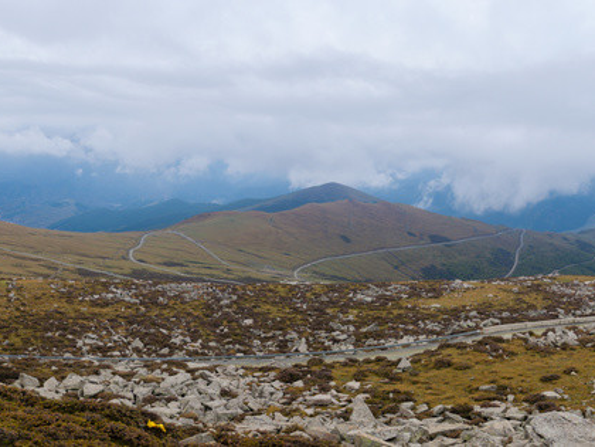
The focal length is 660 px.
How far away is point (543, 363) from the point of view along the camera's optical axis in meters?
45.3

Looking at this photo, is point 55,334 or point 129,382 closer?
point 129,382

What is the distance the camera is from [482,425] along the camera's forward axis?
86.2 ft

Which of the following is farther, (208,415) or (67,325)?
(67,325)

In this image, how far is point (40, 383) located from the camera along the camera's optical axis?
38487 mm

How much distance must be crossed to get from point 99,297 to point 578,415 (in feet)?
214

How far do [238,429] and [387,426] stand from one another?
603 centimetres

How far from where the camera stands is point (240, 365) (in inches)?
2124

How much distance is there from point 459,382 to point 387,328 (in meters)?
28.2

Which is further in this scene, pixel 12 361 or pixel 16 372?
pixel 12 361

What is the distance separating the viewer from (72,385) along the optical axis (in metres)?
37.7

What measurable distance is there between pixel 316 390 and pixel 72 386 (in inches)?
478

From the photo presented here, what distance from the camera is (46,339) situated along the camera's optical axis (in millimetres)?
62480

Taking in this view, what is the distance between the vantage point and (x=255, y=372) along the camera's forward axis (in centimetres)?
4945

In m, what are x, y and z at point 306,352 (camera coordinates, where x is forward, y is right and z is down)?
(58.17, 1.35, 10.98)

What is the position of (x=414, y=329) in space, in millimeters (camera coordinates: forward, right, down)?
(68569, 12525, 11151)

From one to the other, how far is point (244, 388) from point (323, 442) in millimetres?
16902

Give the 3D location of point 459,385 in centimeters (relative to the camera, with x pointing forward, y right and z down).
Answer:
(4090, 1040, 1031)

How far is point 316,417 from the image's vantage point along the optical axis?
103 ft

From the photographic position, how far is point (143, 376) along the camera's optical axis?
42822mm

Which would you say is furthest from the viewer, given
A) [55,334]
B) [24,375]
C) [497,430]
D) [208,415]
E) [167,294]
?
[167,294]

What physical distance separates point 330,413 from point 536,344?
27.1 meters

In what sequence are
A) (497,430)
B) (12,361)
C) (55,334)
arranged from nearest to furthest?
1. (497,430)
2. (12,361)
3. (55,334)
